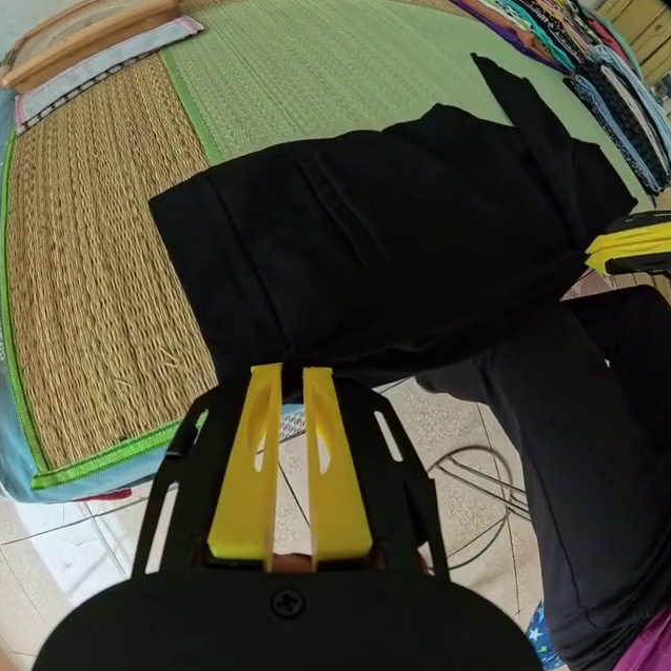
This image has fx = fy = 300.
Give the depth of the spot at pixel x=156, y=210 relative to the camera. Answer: Roughly 27.5 cm from the viewpoint.
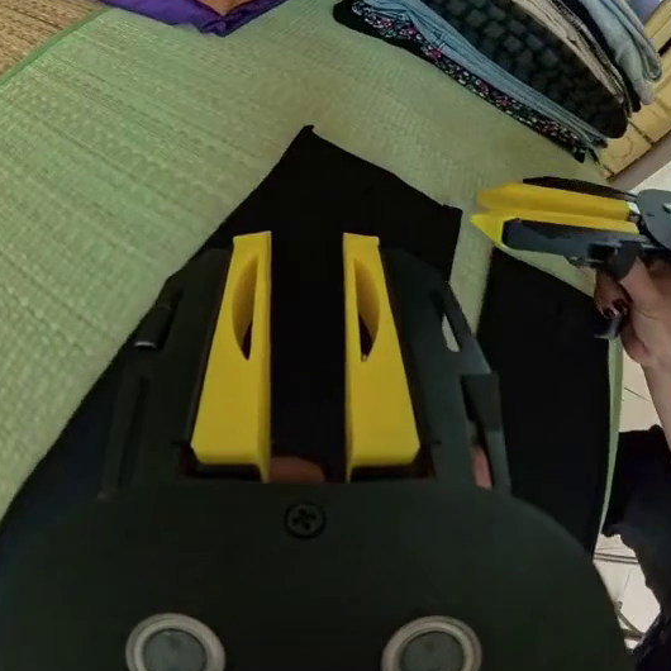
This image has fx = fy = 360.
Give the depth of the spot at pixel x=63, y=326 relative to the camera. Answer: Roughly 22.2 cm from the viewpoint.
